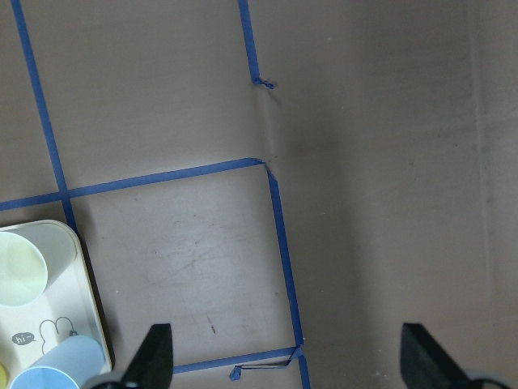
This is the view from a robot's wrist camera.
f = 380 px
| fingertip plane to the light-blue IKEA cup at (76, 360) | 23.1 cm |
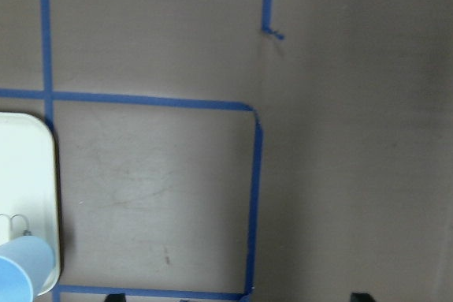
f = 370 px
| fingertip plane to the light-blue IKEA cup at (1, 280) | 21.9 cm |
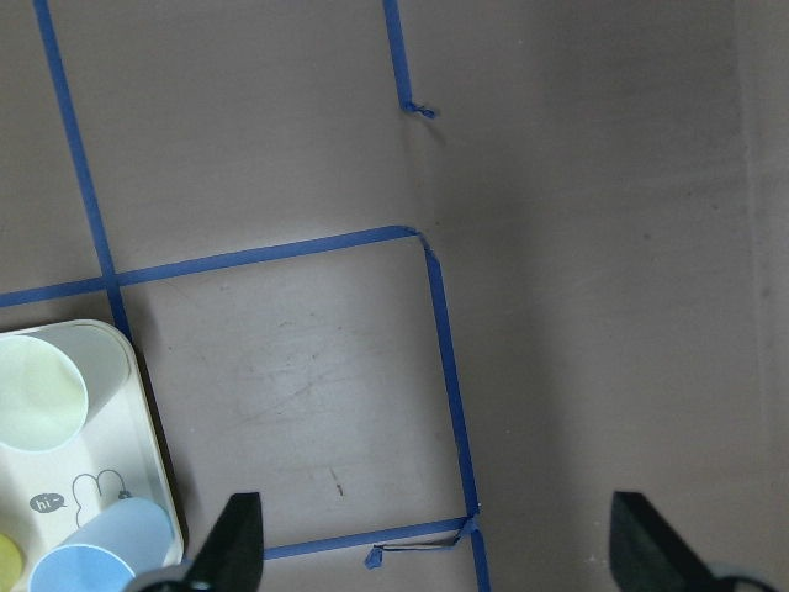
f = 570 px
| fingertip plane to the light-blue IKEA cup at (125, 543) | 21.4 cm |
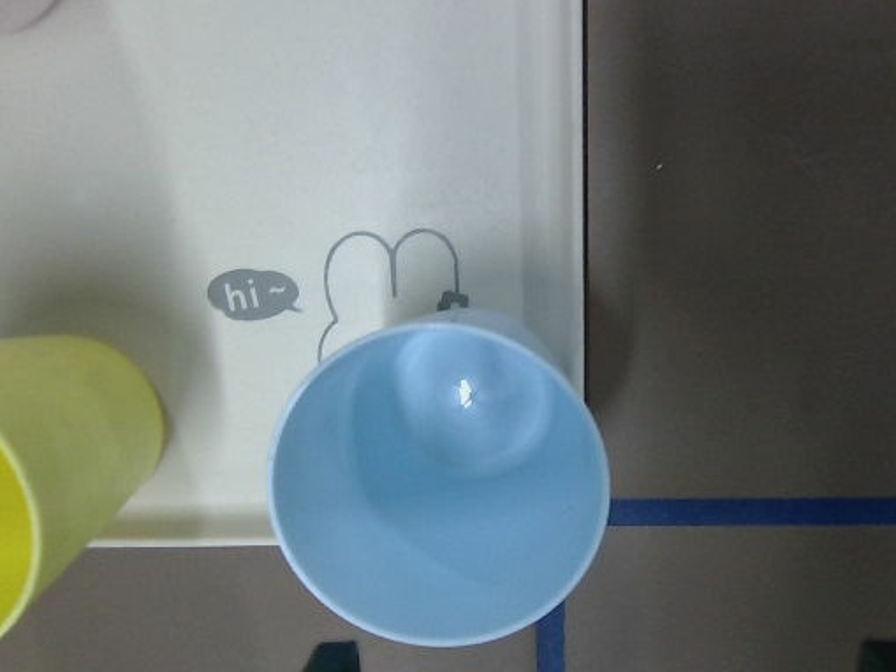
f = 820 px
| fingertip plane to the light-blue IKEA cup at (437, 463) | 10.3 cm |
